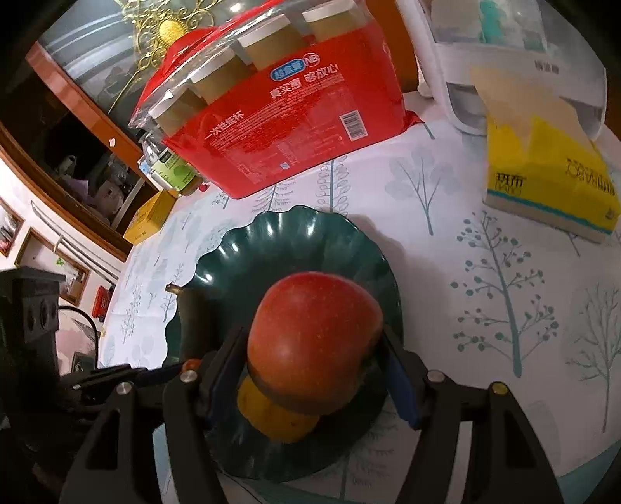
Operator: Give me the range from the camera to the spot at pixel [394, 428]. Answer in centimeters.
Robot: 11.9
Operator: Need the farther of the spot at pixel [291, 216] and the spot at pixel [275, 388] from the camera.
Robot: spot at pixel [291, 216]
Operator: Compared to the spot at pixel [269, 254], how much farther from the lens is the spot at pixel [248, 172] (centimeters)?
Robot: 5.4
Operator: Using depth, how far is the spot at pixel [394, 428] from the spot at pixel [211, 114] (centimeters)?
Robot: 31.8
